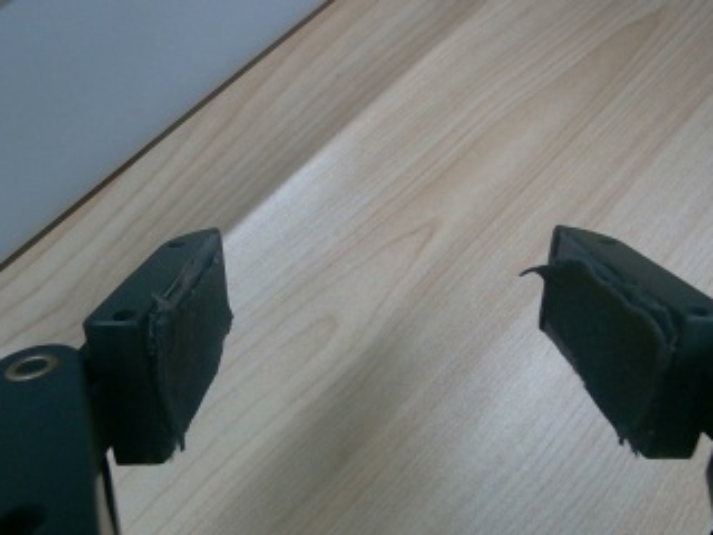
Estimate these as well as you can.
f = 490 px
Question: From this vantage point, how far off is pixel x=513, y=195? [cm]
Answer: It's about 17.7 cm away.

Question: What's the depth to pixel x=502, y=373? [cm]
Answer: The depth is 15.6 cm.

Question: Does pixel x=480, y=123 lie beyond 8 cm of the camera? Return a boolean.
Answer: true

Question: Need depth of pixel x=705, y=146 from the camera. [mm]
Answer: I'd say 187 mm.

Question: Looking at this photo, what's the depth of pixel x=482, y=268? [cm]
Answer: Close to 16.7 cm.

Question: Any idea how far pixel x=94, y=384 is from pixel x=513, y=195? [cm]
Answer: About 14.9 cm apart.

